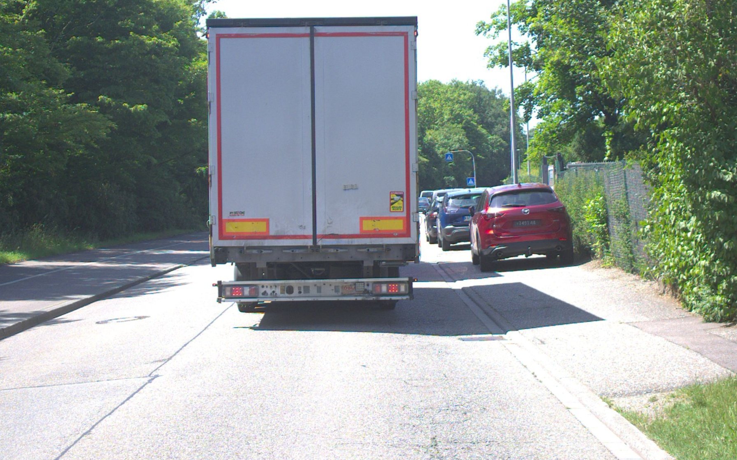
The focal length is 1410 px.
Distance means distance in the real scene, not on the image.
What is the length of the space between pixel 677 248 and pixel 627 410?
747 cm

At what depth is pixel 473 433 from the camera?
9.54 meters

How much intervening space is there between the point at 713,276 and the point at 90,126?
30398 mm

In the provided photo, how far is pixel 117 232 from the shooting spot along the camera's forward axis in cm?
5456

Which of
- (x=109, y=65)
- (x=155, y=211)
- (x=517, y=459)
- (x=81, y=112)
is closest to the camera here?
(x=517, y=459)

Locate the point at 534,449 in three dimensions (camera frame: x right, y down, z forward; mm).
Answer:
(1047, 1379, 8884)

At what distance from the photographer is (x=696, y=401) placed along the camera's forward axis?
34.2ft

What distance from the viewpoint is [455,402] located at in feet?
35.3

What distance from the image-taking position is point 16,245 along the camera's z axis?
40.5 meters

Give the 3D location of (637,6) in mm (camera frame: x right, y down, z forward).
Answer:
(3521, -2902, 18411)

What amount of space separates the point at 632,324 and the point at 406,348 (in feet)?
9.66

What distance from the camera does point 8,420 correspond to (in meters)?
10.3

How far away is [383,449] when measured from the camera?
8.77 metres

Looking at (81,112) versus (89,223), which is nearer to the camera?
(81,112)

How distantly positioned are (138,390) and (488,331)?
6290mm

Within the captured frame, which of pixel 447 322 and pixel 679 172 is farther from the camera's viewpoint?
pixel 447 322

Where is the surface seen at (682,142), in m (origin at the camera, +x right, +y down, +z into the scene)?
(3.64, -1.01, 16.34)

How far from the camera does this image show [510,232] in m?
27.0

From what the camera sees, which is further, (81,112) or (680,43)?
(81,112)

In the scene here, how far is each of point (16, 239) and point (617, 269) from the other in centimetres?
2157

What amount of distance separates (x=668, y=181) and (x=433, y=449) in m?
9.48

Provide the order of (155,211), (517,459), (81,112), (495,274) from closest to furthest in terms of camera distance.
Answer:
(517,459)
(495,274)
(81,112)
(155,211)

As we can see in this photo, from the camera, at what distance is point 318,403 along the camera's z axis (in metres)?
10.6
